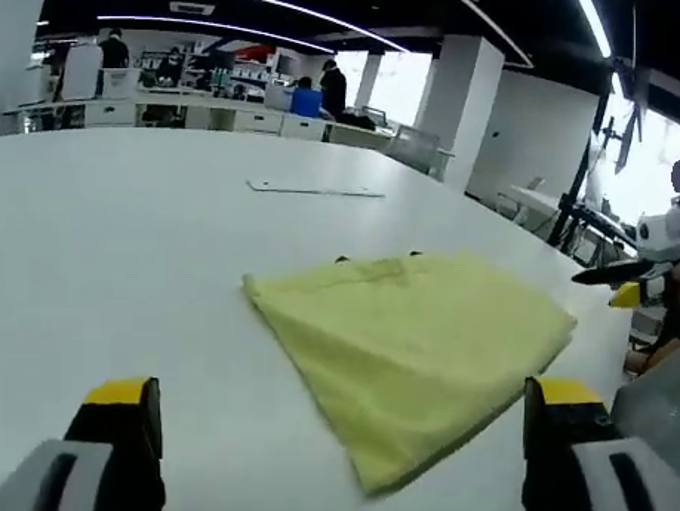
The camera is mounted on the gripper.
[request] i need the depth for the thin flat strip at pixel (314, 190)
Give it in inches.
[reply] Its depth is about 23 inches.
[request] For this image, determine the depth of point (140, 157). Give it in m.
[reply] It's about 0.54 meters away.
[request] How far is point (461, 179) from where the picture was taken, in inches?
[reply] Depth: 176 inches.
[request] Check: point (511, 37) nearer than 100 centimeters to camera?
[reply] no
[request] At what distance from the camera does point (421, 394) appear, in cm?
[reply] Close to 21 centimeters.
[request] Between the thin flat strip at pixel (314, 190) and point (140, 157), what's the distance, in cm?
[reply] Straight line: 39 centimeters.
